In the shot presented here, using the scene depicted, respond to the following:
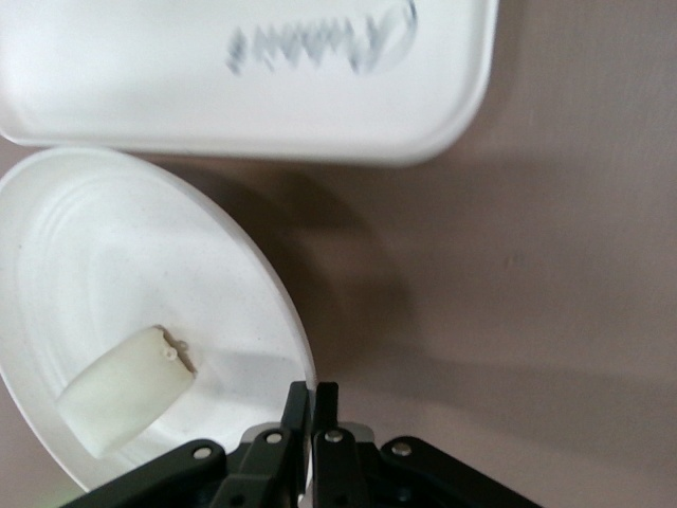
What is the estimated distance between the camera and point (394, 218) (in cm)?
17.4

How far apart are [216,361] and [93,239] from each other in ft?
0.270

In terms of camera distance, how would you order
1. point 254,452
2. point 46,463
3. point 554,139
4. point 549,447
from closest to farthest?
point 254,452 → point 554,139 → point 549,447 → point 46,463

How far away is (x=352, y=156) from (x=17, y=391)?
8.56 inches

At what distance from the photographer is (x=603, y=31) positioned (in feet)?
0.413

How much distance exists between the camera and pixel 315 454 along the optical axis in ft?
0.359

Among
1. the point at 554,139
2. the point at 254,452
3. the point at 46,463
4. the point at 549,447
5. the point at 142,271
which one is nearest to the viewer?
the point at 254,452

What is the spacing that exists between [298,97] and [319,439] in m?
0.133

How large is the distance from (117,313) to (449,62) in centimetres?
19.4

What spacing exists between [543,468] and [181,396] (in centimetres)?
17.5

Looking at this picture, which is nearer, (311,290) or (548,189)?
(548,189)

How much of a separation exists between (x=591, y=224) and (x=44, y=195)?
21.9 cm

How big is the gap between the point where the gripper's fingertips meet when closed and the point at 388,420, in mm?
55

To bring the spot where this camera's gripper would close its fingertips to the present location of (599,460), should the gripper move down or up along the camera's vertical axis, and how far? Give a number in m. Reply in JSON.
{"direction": "down", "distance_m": 0.022}

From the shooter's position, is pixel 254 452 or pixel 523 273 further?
pixel 523 273

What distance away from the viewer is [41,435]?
219 millimetres

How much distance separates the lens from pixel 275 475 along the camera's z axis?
96mm

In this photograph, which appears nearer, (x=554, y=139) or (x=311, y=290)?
(x=554, y=139)

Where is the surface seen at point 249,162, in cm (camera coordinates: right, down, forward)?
(-4.5, -4.5, 19.9)

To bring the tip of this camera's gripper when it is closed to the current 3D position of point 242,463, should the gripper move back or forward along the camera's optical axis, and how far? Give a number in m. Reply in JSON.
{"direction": "back", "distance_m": 0.058}

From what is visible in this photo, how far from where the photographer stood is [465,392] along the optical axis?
0.180 meters

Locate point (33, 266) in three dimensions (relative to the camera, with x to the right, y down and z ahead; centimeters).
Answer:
(-15.4, 0.5, 20.3)

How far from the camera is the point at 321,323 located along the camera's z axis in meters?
0.204

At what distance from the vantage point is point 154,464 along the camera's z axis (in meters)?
0.105

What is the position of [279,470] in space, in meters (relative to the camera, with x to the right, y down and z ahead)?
(-0.015, 0.054, 0.102)

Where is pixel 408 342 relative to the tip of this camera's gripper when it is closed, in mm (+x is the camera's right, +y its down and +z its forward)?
(41, -20, 22)

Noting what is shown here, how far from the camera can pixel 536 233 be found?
151 mm
